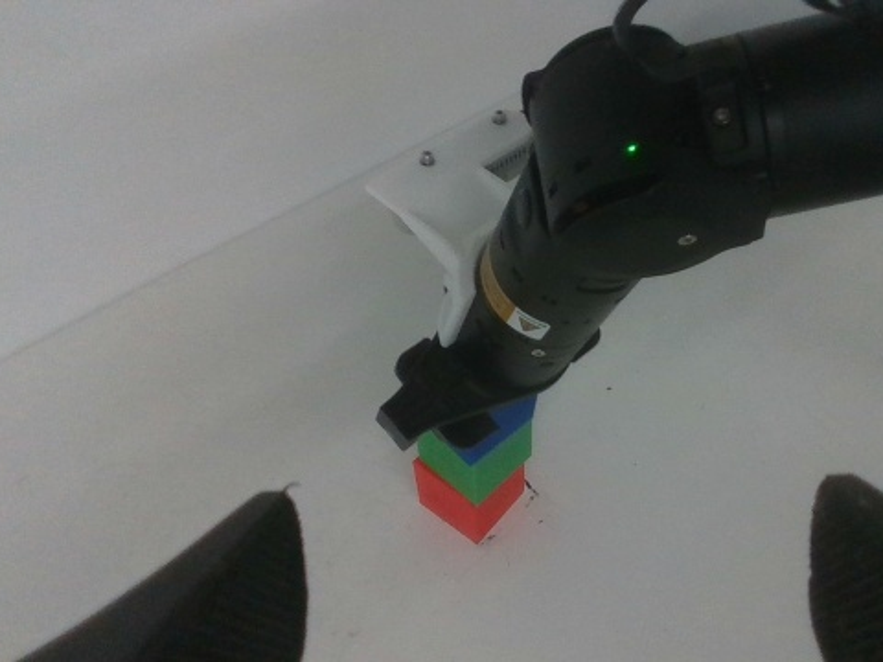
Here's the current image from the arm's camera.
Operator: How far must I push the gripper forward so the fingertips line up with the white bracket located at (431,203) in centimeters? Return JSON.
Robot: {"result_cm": 24.9}
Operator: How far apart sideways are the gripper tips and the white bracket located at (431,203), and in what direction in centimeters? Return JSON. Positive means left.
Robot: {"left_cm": 4.5}
